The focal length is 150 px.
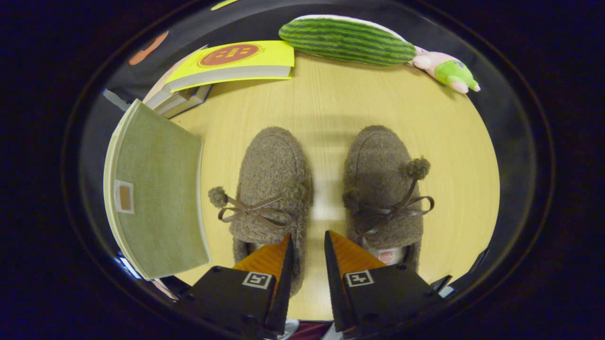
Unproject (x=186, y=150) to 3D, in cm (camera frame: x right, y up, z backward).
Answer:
(-20.5, 5.0, -20.1)

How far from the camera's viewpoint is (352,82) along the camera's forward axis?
23.6 cm

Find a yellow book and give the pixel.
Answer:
(234, 63)

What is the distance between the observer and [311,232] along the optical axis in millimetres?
192

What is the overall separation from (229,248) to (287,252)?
16.0cm

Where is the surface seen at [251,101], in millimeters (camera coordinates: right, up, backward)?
(-110, 167, -252)

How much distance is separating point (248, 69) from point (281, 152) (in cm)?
21.5

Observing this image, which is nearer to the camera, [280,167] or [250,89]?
[280,167]

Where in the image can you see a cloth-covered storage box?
(158,198)

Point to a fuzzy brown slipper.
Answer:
(272,189)

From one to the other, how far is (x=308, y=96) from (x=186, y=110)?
0.33m

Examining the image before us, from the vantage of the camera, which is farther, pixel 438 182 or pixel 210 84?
pixel 210 84

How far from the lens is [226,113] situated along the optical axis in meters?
0.26

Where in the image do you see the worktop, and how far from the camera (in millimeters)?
[331,104], 229 millimeters

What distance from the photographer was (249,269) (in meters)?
0.08

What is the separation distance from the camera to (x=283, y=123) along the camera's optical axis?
9.09 inches

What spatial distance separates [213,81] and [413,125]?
0.38 metres

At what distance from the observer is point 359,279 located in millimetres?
61

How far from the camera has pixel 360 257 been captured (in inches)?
3.61

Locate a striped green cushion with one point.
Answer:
[347, 40]

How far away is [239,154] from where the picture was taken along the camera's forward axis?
0.753 feet

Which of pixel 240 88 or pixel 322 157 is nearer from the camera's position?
pixel 322 157
